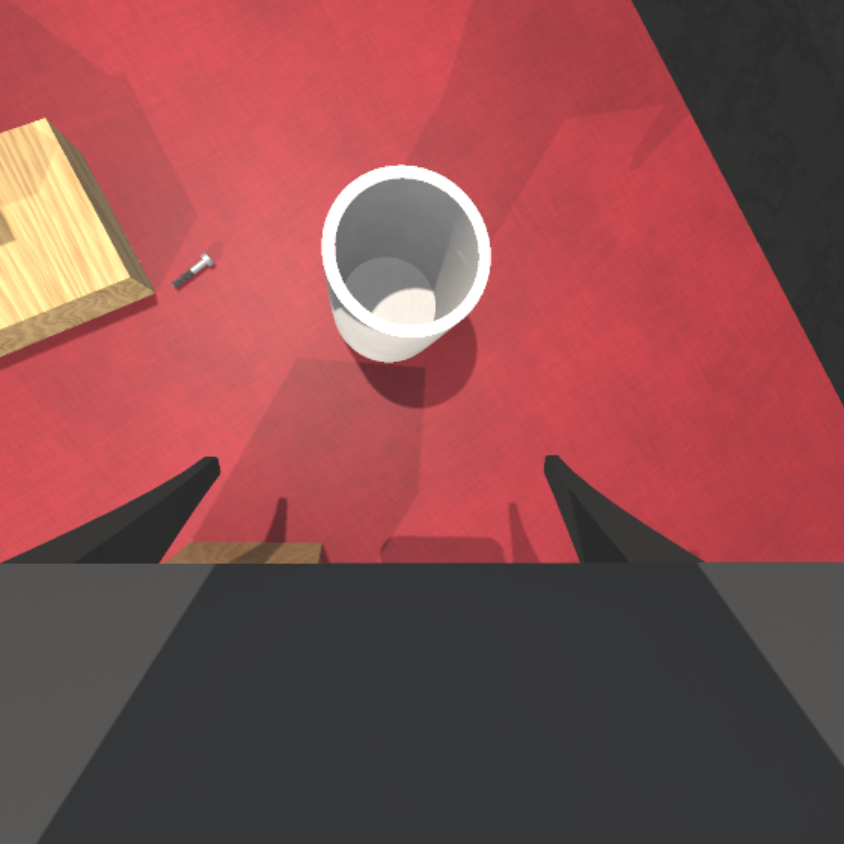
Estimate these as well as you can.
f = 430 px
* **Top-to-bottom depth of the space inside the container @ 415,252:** 6.7 cm
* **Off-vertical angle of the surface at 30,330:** 0 degrees
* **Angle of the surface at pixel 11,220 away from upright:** 90 degrees
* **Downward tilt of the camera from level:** 80 degrees
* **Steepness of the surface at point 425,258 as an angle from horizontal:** 89 degrees
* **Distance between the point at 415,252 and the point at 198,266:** 9.4 cm
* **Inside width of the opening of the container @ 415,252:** 4.5 cm
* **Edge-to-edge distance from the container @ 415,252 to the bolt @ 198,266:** 5.2 cm
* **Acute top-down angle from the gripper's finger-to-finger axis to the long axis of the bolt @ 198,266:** 41 degrees
